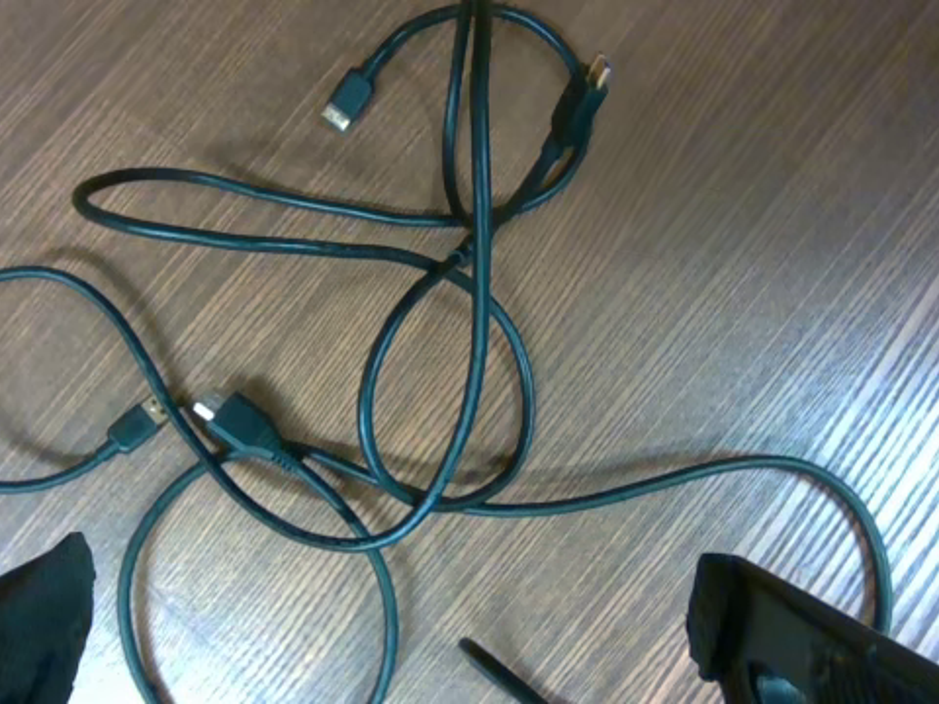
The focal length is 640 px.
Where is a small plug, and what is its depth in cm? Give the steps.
Pixel: (353, 96)
Opposite edges: (333, 124), (364, 77)
Size in pixels = sqrt((364 - 333)^2 + (124 - 77)^2) = 56 px
Real size ≈ 2.7 cm
Depth = focal length * real size / size in pixels = 640 * 2.7 / 56 = 30.9 cm
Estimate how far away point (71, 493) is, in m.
0.29
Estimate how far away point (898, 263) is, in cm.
28.5
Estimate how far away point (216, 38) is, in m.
0.32
